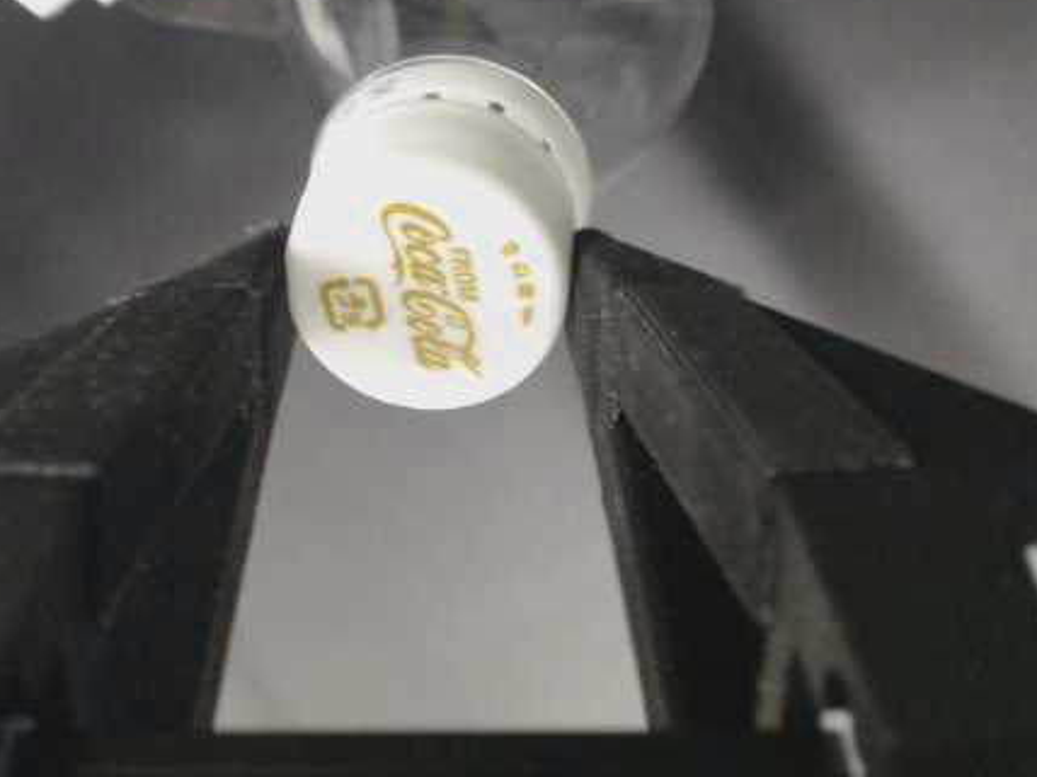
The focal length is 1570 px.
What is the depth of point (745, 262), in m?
0.37
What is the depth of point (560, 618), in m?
0.43
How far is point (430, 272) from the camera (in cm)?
15.8
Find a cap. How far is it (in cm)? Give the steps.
Location: (439, 255)
Edges: (400, 405), (470, 56)
Size in the image = sqrt((470 - 400)**2 + (405 - 56)**2) = 356 px
Actual size ~ 3.9 cm
Depth = focal length * actual size / size in the image = 1570 * 3.9 / 356 = 17.2 cm
